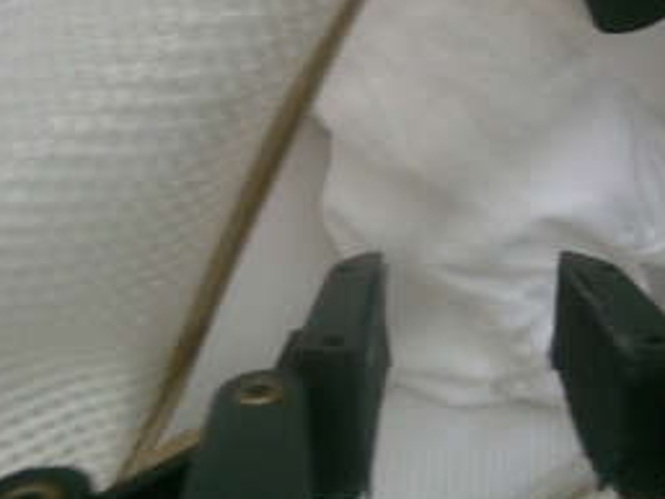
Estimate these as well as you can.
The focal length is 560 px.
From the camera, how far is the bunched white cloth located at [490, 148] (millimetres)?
158 millimetres.
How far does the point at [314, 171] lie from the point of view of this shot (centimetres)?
25.8 centimetres.
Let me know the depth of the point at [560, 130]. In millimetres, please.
151 millimetres.
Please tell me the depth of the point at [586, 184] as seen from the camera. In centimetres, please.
14.5 centimetres.
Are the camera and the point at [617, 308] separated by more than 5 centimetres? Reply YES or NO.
YES.
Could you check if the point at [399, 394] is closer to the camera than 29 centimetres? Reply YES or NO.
YES.
